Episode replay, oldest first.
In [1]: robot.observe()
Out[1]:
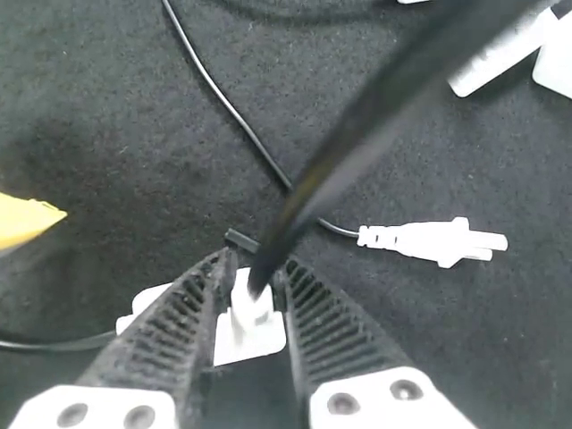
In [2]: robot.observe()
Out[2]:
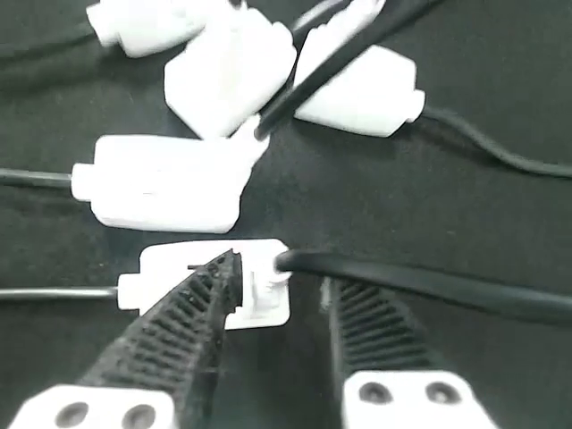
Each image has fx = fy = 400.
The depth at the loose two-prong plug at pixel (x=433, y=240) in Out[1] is 0.152 metres.
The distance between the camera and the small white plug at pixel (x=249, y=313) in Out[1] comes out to 0.121 metres.
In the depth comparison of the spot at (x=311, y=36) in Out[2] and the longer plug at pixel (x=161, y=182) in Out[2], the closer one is the longer plug at pixel (x=161, y=182) in Out[2].
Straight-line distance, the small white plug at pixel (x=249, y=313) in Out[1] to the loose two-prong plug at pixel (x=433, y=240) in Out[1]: 0.075 metres.
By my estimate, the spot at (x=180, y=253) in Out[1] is 0.155 metres from the camera.
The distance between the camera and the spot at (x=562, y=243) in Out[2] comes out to 0.191 metres.
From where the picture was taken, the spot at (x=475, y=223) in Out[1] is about 0.171 metres away.
